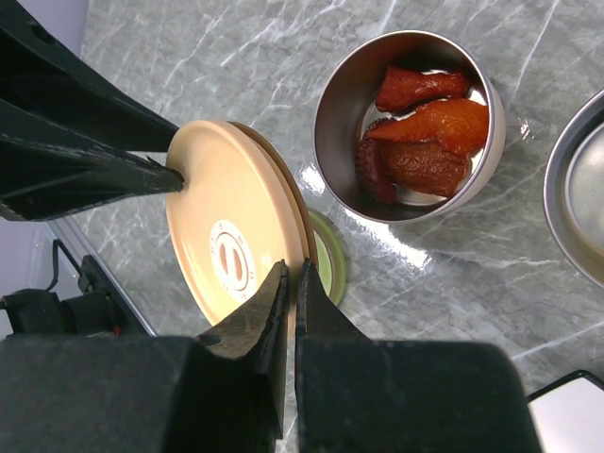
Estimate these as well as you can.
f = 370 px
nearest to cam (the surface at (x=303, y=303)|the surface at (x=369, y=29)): The surface at (x=303, y=303)
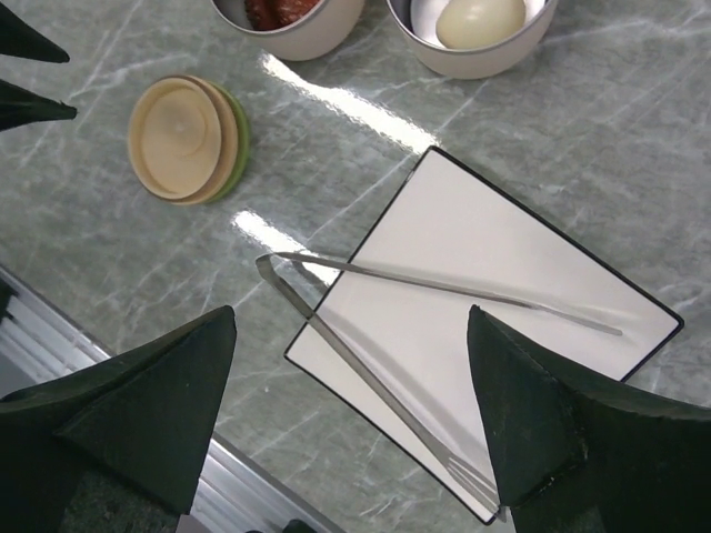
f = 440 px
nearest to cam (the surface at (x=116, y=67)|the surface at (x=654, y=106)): The surface at (x=654, y=106)
